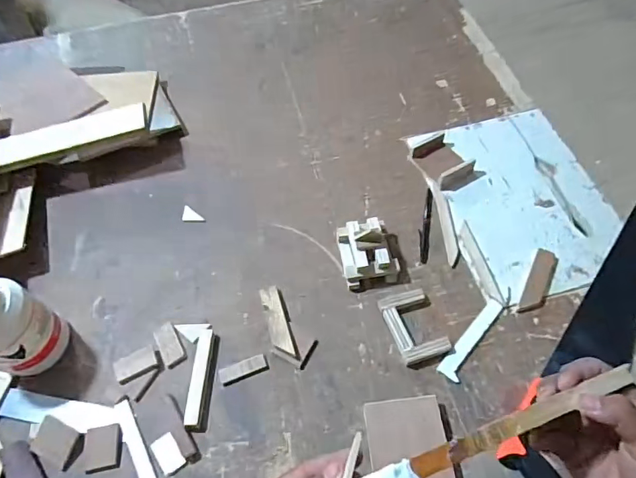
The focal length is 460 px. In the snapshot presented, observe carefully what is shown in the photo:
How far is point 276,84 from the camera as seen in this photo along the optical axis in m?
0.964

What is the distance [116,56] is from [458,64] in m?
0.746

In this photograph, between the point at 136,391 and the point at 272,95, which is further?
the point at 272,95

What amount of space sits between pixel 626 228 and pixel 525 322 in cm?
24.7

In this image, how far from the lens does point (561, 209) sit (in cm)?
76.7

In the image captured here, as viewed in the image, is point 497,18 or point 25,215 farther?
point 497,18

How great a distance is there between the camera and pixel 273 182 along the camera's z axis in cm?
81.4

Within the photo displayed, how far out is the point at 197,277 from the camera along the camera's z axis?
0.735 m

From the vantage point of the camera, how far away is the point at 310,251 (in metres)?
0.746

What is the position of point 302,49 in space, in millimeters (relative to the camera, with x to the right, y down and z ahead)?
(-34, -421, 1019)

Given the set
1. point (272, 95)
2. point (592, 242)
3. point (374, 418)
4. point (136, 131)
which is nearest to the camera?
point (374, 418)

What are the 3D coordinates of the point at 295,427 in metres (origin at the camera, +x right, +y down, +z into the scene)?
(-0.030, 0.251, 0.609)

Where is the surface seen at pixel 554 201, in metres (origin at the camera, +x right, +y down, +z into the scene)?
(0.399, -0.063, 0.775)

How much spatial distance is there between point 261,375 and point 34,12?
1.847 metres

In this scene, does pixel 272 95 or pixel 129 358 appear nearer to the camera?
pixel 129 358

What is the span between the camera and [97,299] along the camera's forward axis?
2.363 feet

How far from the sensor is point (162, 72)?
1009 millimetres

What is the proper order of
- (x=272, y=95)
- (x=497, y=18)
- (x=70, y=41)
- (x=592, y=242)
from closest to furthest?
1. (x=592, y=242)
2. (x=272, y=95)
3. (x=70, y=41)
4. (x=497, y=18)

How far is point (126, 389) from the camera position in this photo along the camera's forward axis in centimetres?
63.8

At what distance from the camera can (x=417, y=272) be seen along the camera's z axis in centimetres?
71.8

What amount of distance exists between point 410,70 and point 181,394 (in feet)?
2.485

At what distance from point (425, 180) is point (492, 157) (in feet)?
0.442

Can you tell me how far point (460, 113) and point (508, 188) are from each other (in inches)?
7.69
